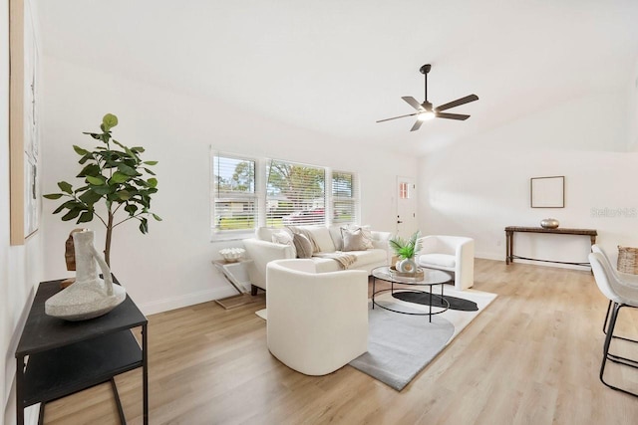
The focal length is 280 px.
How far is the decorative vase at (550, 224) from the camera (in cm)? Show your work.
Edges: (540, 223), (559, 223)
True size ≈ 37.3 cm
Apparent size = 559 − 540 = 19 px
Distance = focal length × true size ÷ apparent size = 280 × 37.3 ÷ 19 = 549.7 cm
